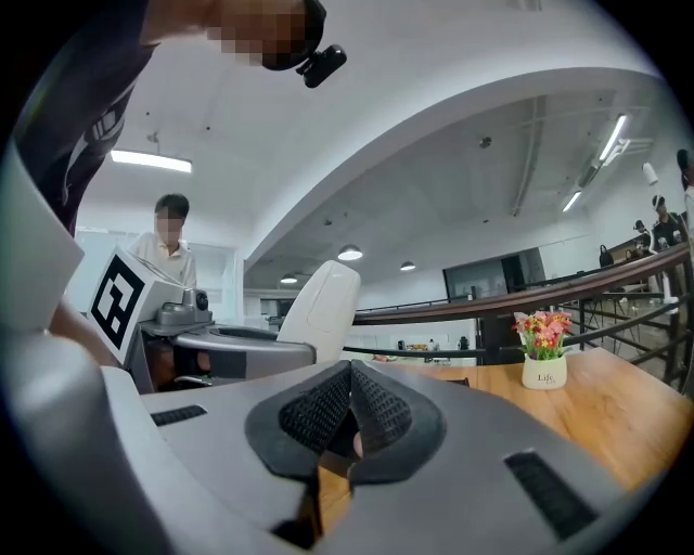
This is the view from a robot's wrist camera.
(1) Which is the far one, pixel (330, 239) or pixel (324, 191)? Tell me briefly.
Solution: Pixel (330, 239) is deeper.
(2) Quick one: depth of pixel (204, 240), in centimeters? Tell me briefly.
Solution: Its depth is about 270 centimeters.
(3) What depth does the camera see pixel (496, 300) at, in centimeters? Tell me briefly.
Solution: That's 55 centimeters.
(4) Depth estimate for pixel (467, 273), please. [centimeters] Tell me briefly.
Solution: Looks like 552 centimeters.
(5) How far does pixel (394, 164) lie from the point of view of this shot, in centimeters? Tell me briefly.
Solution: Maybe 269 centimeters.
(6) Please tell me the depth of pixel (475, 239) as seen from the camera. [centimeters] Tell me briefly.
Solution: Looks like 483 centimeters.
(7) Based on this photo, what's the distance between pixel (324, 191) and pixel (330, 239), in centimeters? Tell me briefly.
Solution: roughly 361 centimeters
